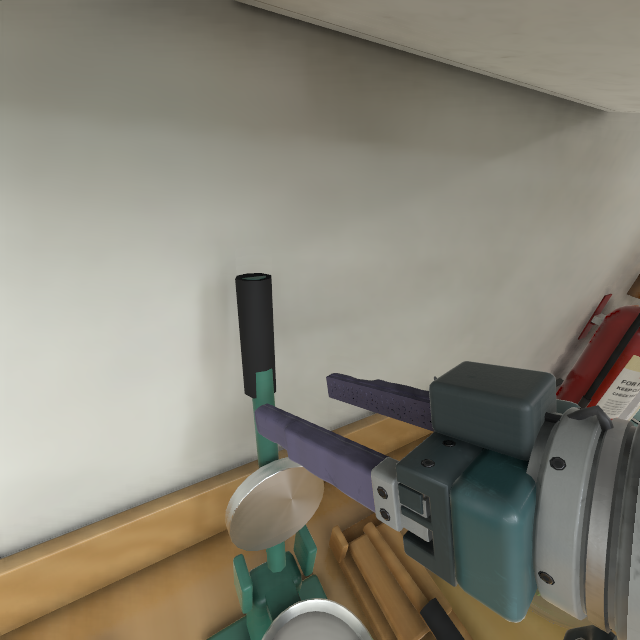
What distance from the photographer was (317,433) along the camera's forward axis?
6.39 inches

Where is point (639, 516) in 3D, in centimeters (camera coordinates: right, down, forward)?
(7.7, 4.7, 7.9)

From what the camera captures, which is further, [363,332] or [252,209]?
[363,332]

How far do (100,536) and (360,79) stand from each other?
0.533 metres

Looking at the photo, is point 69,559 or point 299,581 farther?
point 69,559

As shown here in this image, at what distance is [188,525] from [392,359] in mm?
366

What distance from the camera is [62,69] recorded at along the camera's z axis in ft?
0.627

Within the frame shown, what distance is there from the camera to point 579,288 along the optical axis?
0.749 meters

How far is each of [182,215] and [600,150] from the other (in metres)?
0.631

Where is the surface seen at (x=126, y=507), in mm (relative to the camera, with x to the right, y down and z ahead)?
(-231, 224, 390)

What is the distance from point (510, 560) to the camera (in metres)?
0.091

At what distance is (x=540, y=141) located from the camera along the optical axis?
16.96 inches

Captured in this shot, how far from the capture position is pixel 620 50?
8.32 inches

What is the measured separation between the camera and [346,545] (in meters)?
0.434

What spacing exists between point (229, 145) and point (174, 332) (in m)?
0.171

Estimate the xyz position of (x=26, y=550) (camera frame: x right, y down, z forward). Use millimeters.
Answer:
(-308, 242, 342)

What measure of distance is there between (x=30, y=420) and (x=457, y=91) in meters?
0.506

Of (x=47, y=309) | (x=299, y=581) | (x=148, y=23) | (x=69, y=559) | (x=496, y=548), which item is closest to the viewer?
(x=496, y=548)

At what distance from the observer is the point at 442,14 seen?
19.0 cm

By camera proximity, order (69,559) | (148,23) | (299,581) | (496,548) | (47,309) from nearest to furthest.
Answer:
(496,548), (148,23), (47,309), (299,581), (69,559)

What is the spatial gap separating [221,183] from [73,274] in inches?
5.18

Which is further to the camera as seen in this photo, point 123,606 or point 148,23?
point 123,606

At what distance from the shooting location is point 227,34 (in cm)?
22.0
